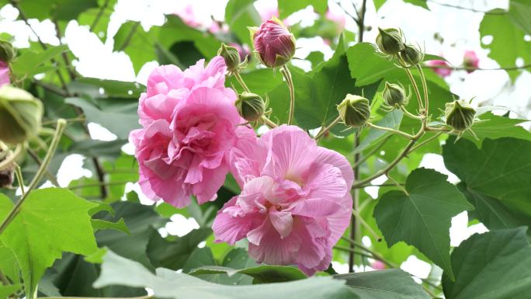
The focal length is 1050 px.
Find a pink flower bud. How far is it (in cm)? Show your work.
Location: (272, 43)
Endpoints: (264, 22), (282, 64)
Apparent size = sqrt((282 - 264)^2 + (64 - 22)^2) = 46 px
Physical size: about 3.4 cm
Depth = focal length * physical size / apparent size = 1050 * 3.4 / 46 = 77.6 cm
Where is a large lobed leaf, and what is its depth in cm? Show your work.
Location: (422, 214)
Endpoints: (413, 171), (450, 276)
Apparent size = sqrt((450 - 413)^2 + (276 - 171)^2) = 111 px
Physical size: about 8.5 cm
Depth = focal length * physical size / apparent size = 1050 * 8.5 / 111 = 80.4 cm
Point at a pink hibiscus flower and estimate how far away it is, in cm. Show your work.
Location: (185, 132)
Endpoints: (173, 203), (199, 60)
Apparent size = sqrt((199 - 173)^2 + (203 - 60)^2) = 145 px
Physical size: about 10.3 cm
Depth = focal length * physical size / apparent size = 1050 * 10.3 / 145 = 74.6 cm
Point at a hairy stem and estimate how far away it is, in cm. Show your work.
Location: (291, 92)
Endpoints: (285, 64), (292, 122)
Apparent size = sqrt((292 - 285)^2 + (122 - 64)^2) = 58 px
Physical size: about 4.2 cm
Depth = focal length * physical size / apparent size = 1050 * 4.2 / 58 = 76.0 cm
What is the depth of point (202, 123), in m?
0.749
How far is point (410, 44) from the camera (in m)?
0.776
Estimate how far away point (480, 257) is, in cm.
83.4
